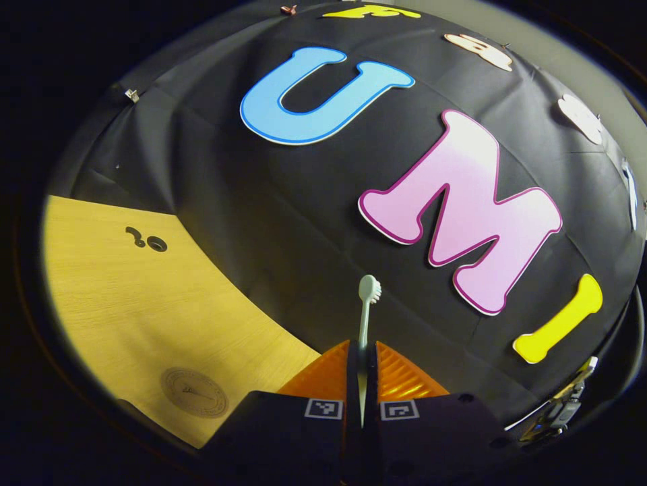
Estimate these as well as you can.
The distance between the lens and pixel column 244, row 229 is 41.9 cm.
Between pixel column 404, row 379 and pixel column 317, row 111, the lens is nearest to pixel column 404, row 379.
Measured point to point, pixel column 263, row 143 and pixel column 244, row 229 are 19.4 cm apart.
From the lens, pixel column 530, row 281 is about 26.7 cm away.
